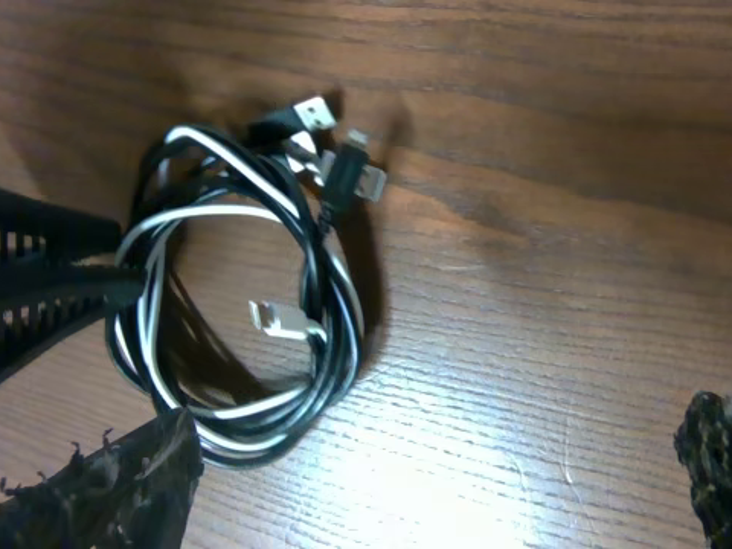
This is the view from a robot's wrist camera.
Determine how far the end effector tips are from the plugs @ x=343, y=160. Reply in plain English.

That's about 12.5 cm.

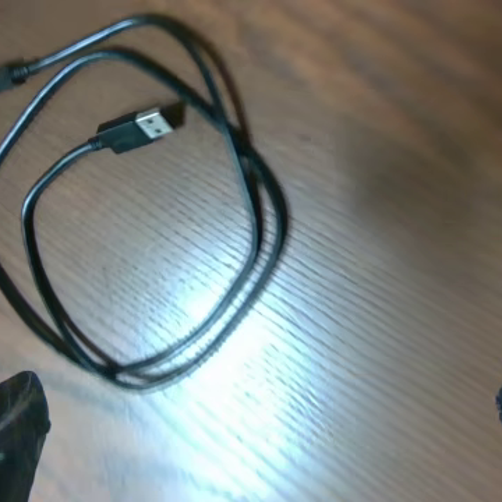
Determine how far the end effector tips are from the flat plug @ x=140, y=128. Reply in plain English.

That's about 14.5 cm.

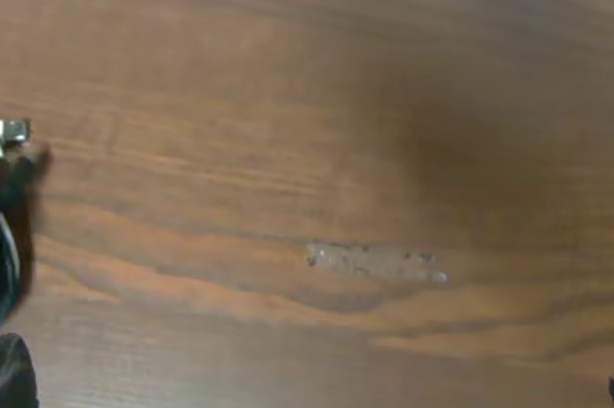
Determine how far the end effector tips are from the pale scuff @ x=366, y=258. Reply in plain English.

That's about 24.2 cm.

